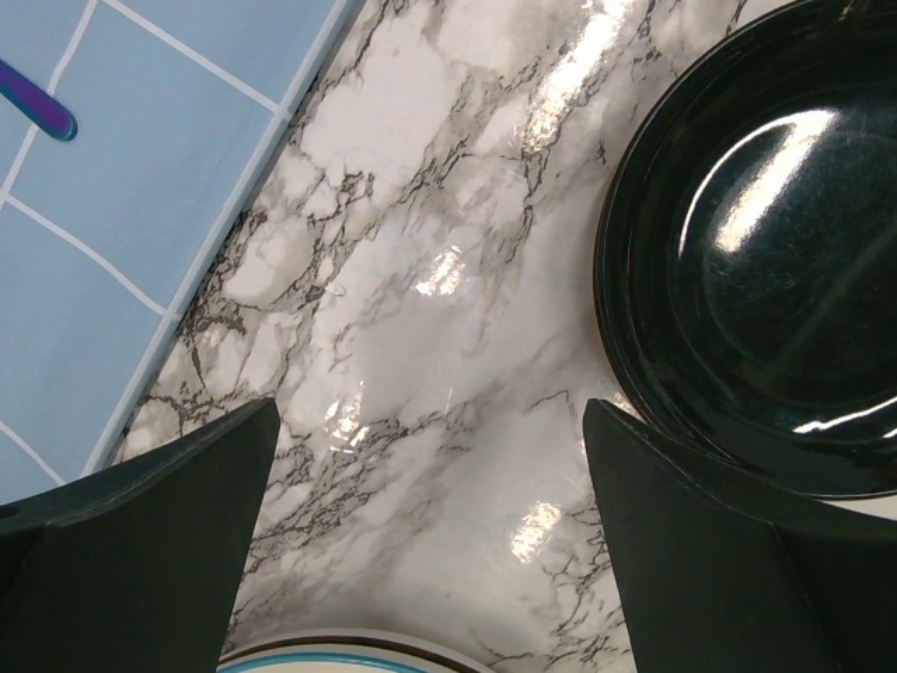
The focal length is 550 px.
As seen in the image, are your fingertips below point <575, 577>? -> no
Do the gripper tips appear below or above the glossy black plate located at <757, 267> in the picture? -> below
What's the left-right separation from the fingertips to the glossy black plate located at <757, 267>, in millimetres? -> right: 106
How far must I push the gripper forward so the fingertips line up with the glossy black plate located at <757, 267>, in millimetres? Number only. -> 52
